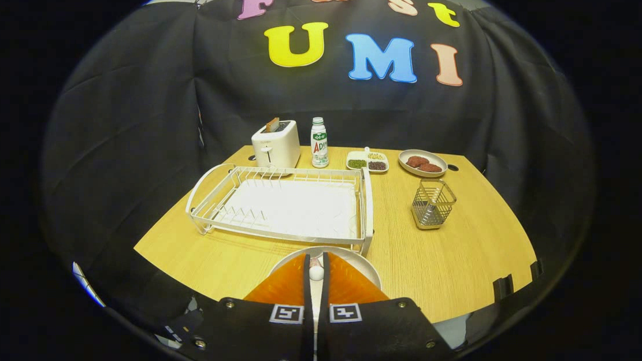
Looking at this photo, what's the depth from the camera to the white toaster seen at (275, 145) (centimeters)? The white toaster seen at (275, 145) sits about 55.0cm away.
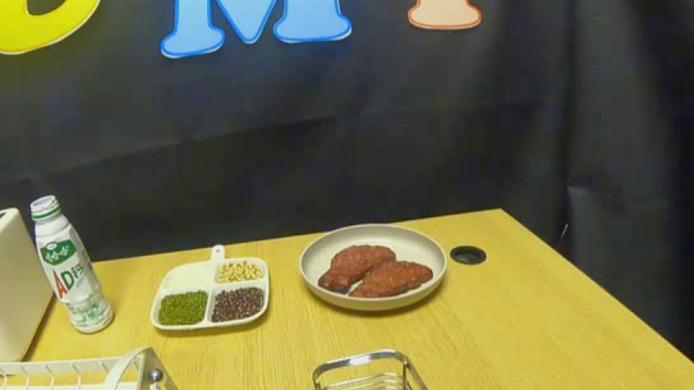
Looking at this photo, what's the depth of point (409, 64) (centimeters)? Point (409, 64) sits about 80.2cm away.
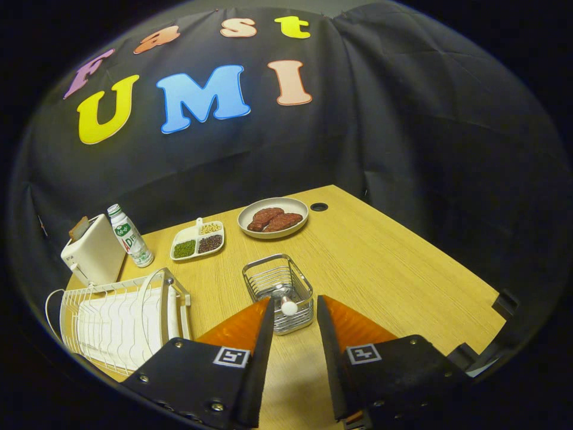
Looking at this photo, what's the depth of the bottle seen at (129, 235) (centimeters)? The bottle seen at (129, 235) sits about 35.0cm away.
